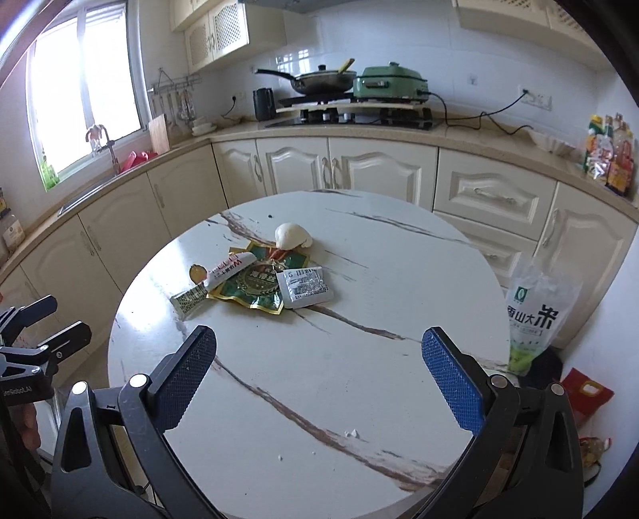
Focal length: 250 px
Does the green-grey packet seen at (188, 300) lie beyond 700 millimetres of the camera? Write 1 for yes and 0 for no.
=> 0
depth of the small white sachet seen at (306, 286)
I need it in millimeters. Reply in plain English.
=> Close to 293 millimetres.
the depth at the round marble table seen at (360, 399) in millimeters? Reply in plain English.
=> That's 188 millimetres.
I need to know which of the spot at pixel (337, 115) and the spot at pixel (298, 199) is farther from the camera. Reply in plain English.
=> That's the spot at pixel (337, 115).
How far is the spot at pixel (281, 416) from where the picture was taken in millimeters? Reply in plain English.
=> 182 millimetres or so.
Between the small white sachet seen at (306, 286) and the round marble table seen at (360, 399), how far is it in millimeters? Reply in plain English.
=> It comes to 148 millimetres.
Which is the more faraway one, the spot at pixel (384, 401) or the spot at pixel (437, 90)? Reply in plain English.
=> Probably the spot at pixel (437, 90).
